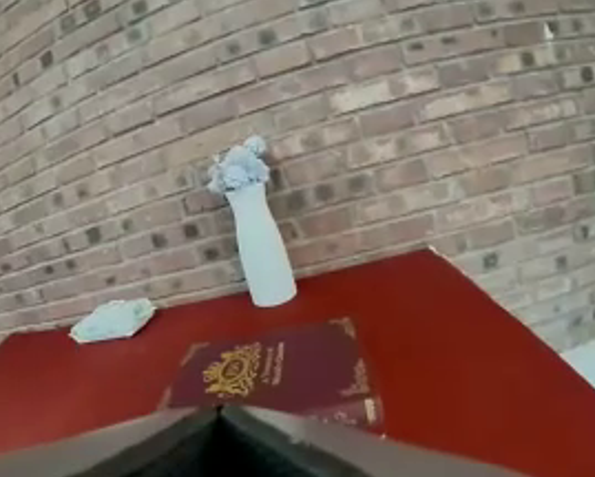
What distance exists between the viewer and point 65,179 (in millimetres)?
695

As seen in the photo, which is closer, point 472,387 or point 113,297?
point 472,387

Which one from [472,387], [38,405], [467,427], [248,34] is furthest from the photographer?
[248,34]

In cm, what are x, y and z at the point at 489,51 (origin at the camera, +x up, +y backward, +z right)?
(39.3, -64.8, 42.7)

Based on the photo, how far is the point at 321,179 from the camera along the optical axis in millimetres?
711

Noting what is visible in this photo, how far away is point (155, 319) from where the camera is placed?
0.704 m

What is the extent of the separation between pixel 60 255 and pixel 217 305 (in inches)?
18.36

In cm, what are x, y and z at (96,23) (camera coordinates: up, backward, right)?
(51.8, -60.7, -44.4)

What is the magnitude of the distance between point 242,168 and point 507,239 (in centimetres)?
61.9

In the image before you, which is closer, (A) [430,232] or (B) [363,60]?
(B) [363,60]

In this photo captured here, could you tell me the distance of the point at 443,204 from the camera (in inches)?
28.56

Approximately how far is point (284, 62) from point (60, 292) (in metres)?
0.827

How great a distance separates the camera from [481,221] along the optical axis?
735 mm

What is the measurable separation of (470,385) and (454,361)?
47 mm

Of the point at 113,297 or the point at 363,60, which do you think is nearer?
the point at 363,60

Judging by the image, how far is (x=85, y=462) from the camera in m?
0.056

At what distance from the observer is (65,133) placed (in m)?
0.667

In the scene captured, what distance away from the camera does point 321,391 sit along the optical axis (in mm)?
294

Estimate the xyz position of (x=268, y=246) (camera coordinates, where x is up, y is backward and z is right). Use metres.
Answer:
(-0.015, -0.634, -0.054)

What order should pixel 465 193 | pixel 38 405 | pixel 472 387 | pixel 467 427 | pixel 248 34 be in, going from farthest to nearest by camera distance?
1. pixel 465 193
2. pixel 248 34
3. pixel 38 405
4. pixel 472 387
5. pixel 467 427

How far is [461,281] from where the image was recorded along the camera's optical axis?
56.4cm

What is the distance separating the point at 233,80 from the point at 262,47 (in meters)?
0.092

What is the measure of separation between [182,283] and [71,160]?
42.0cm
